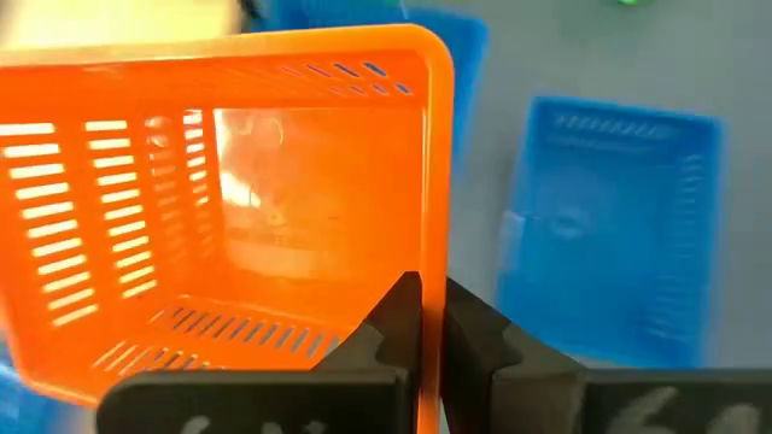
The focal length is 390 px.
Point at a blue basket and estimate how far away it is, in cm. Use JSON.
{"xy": [609, 224], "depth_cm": 28.6}
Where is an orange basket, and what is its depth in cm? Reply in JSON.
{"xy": [226, 168], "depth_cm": 18.9}
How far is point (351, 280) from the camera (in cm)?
17.5
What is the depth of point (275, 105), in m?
0.173
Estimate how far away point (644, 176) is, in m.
0.282
